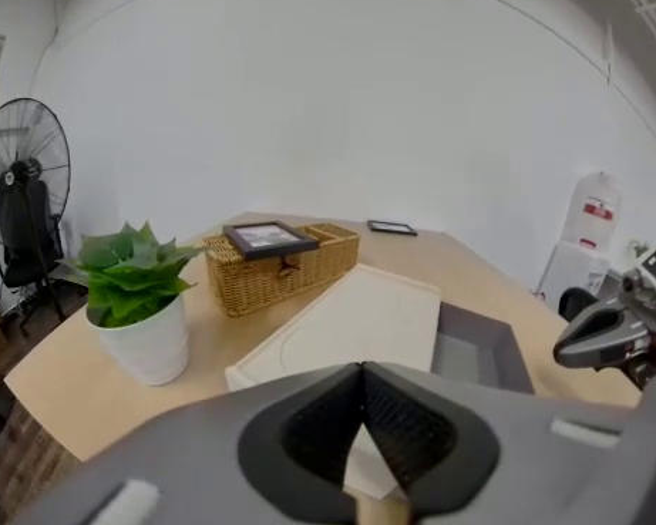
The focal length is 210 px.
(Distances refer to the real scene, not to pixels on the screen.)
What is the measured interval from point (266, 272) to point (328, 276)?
0.489 ft

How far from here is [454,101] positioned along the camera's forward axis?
71.8 centimetres

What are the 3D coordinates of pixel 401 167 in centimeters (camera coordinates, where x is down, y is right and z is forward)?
(-42.9, 32.3, 87.2)

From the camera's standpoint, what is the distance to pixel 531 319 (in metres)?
0.333

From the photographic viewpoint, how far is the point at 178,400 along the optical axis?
0.186 m

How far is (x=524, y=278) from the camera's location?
1.018m

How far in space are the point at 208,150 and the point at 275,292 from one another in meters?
0.942

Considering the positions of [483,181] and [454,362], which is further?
[483,181]

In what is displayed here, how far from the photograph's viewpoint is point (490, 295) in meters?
0.427

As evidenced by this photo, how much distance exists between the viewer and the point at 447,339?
28.5 centimetres

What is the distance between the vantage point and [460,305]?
1.273 ft

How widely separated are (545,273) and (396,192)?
1113 mm

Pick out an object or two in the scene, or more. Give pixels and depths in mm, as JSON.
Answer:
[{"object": "box", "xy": [350, 313], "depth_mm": 236}]

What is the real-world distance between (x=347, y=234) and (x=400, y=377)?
0.426 meters

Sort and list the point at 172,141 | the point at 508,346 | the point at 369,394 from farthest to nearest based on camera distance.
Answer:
the point at 172,141 > the point at 508,346 > the point at 369,394

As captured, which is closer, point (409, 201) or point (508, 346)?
point (508, 346)

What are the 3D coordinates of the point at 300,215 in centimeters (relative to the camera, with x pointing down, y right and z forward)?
(-22.2, -13.0, 100.6)

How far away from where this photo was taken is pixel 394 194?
925 millimetres
